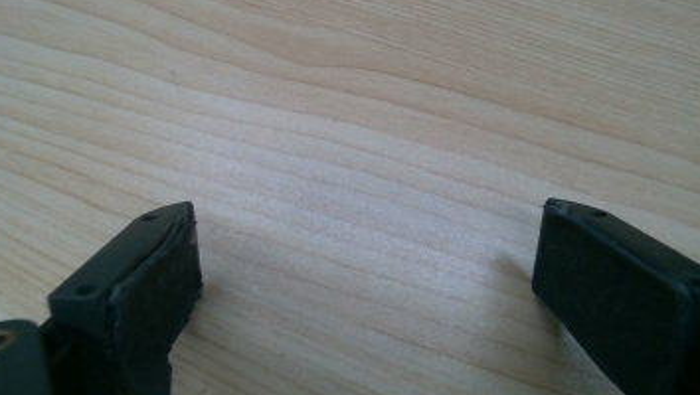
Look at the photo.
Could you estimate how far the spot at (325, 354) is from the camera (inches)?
The spot at (325, 354) sits about 3.8 in away.
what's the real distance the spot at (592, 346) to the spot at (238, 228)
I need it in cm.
It comes to 8.1 cm.
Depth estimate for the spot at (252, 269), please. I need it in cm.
I'd say 10.5 cm.
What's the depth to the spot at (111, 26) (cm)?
Looks like 14.2 cm.
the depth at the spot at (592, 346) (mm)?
Estimated at 77 mm.
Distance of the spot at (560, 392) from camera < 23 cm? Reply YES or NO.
YES
